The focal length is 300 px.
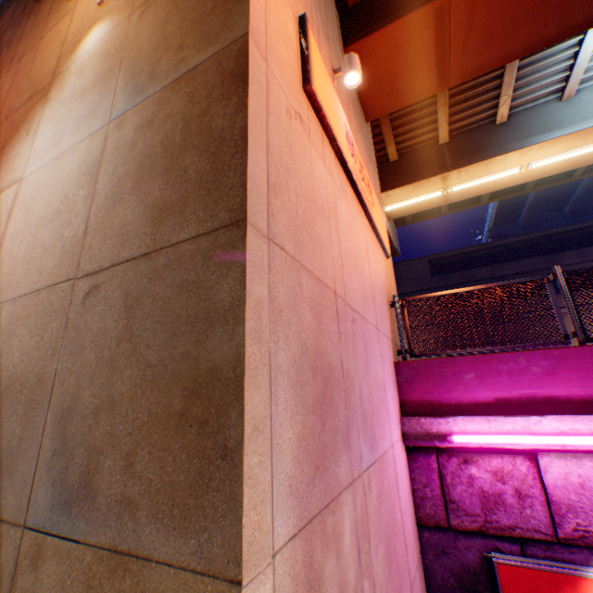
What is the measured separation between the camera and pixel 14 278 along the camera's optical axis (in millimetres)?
2658

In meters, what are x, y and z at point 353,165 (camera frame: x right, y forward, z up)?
(0.85, 4.42, 1.95)

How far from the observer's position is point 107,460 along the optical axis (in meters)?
1.54

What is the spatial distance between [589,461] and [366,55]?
27.4 feet

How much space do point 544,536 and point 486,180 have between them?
10.7m

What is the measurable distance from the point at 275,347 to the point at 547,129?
12422 mm

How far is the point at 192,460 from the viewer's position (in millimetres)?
1304

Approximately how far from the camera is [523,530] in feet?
12.4

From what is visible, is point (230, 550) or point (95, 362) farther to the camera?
point (95, 362)

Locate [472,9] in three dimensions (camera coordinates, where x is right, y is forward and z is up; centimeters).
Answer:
(353, 597, 577)

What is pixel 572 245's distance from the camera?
72.9 ft

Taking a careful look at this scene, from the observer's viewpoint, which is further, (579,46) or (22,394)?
(579,46)

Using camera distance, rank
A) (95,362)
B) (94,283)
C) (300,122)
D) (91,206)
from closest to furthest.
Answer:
(95,362) → (94,283) → (91,206) → (300,122)

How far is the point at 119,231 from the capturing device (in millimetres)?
2088

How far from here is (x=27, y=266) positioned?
8.55ft

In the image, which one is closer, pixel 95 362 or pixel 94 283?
pixel 95 362

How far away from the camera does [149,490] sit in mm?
1363

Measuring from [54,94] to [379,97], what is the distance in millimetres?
7049

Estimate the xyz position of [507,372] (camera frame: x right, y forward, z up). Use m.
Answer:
(3.08, 4.33, -1.12)

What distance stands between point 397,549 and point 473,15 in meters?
9.26

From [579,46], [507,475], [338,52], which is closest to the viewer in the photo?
[507,475]

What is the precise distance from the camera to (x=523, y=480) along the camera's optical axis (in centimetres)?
391

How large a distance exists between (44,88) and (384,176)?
1030cm
